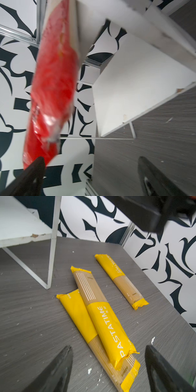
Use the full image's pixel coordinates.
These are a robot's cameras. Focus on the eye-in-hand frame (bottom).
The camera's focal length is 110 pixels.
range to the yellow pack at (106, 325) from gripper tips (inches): 7.2
